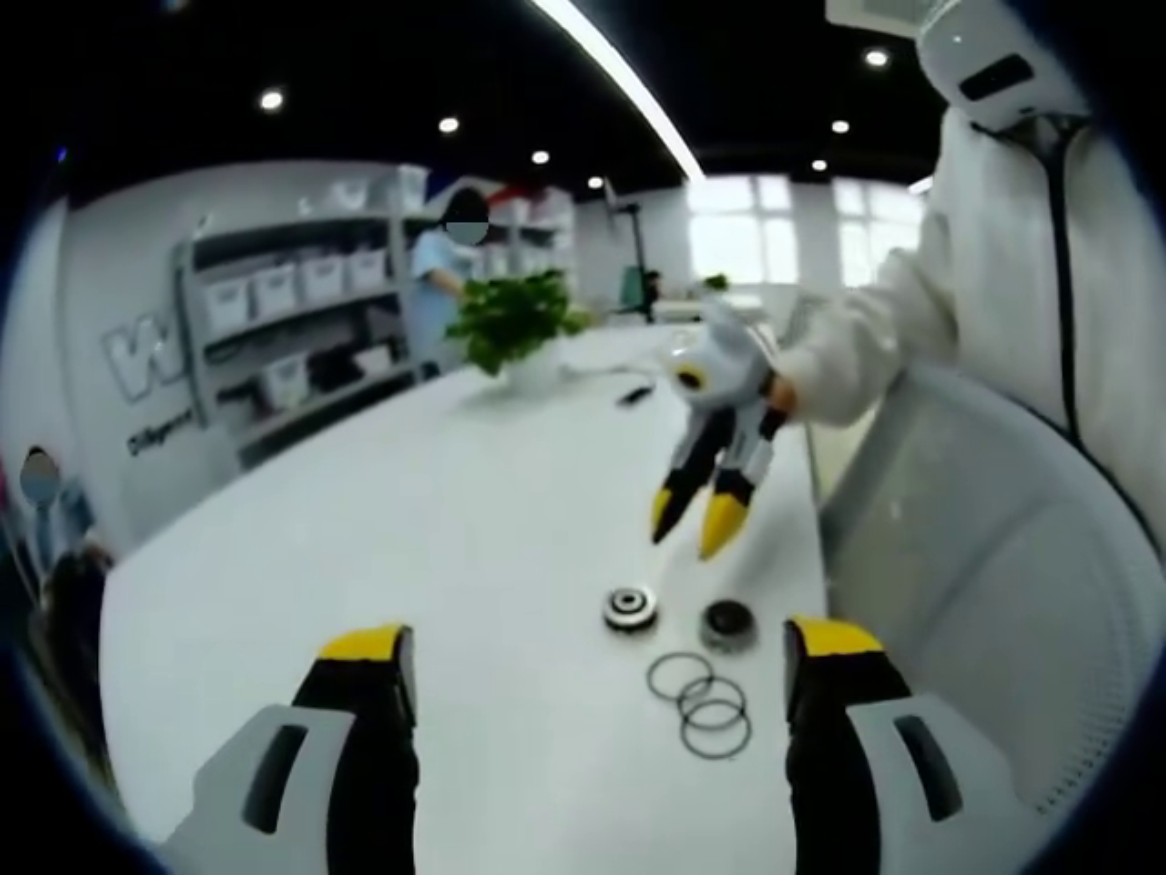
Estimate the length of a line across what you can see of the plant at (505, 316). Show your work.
Actual size ≈ 27.0 cm
Edge pixels: (461, 339), (564, 286)
Size in the image = sqrt((564 - 461)^2 + (339 - 286)^2) = 116 px
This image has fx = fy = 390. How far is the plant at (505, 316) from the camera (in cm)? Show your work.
Depth = focal length * actual size / size in the image = 390 * 27.0 / 116 = 90.8 cm
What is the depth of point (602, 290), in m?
4.914
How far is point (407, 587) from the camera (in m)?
0.336
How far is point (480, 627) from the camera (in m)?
0.286
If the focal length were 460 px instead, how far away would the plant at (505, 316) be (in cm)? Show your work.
Depth = focal length * actual size / size in the image = 460 * 27.0 / 116 = 107.1 cm
